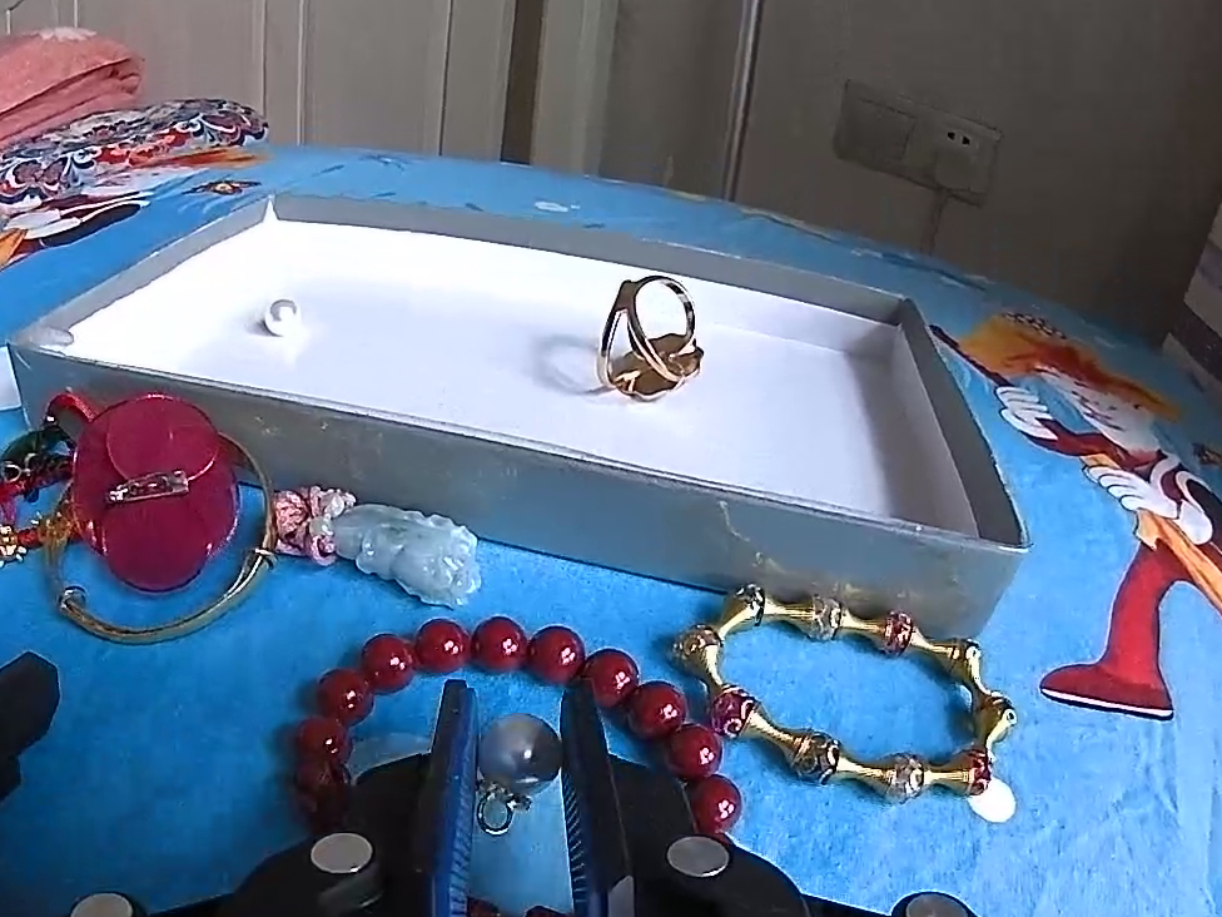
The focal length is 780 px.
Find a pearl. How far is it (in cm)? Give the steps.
Position in the image: (521, 751)
Opposite edges: (507, 789), (534, 717)
Size in pixels = √((534 - 507)² + (789 - 717)²) = 77 px
Actual size ≈ 1.2 cm
Distance from the camera = focal length · actual size / size in pixels = 780 · 1.2 / 77 = 12.2 cm
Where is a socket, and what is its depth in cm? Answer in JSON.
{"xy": [889, 134], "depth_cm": 67.6}
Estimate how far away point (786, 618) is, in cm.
17.2
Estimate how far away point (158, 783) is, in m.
0.131
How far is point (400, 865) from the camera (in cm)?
7.4
